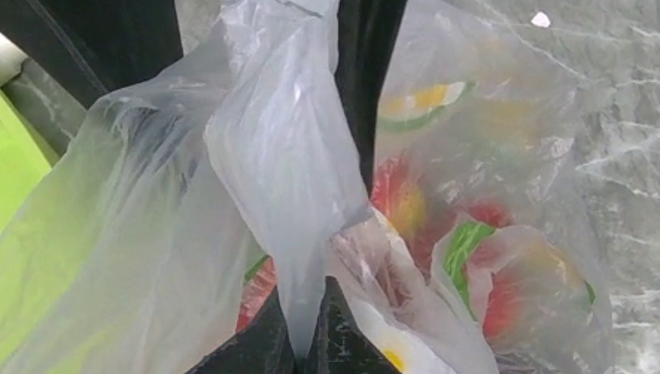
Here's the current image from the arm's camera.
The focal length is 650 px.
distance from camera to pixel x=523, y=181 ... 13 inches.
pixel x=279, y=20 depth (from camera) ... 4 inches.
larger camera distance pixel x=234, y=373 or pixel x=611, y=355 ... Pixel x=611, y=355.
